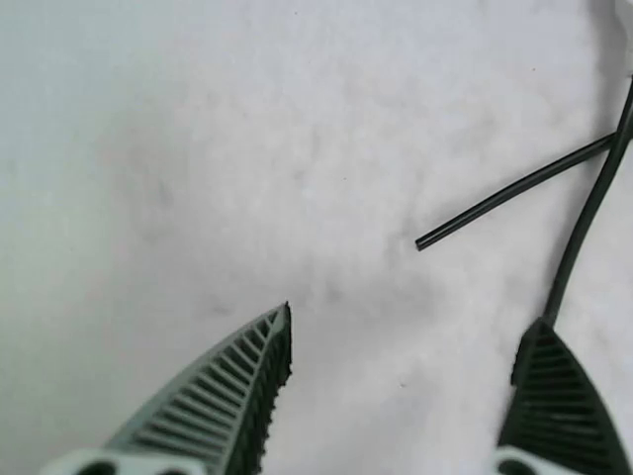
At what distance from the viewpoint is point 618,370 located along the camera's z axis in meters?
0.128

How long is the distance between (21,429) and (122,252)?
0.072 meters

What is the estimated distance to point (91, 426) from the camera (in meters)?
0.154

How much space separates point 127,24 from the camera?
16.9 cm

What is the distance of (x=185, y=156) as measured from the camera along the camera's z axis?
0.159 meters

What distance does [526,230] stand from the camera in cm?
13.6

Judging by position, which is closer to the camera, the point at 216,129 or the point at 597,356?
the point at 597,356

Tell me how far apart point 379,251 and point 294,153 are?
4.4cm

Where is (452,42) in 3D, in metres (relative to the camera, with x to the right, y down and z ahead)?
(0.047, -0.061, 0.146)

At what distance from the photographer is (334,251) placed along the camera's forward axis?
0.479 ft

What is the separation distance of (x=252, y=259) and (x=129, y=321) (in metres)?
0.049

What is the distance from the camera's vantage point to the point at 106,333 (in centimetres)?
15.7

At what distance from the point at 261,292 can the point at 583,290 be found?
97 mm

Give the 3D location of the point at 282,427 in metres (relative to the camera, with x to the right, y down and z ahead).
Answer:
(-0.008, 0.062, 0.143)

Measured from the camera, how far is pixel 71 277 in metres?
0.162

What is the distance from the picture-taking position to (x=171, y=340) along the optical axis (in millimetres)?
152

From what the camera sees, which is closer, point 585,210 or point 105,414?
point 585,210

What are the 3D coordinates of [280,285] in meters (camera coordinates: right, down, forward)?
(-0.009, 0.018, 0.148)

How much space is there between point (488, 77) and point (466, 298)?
0.070 m

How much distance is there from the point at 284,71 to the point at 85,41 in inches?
3.13
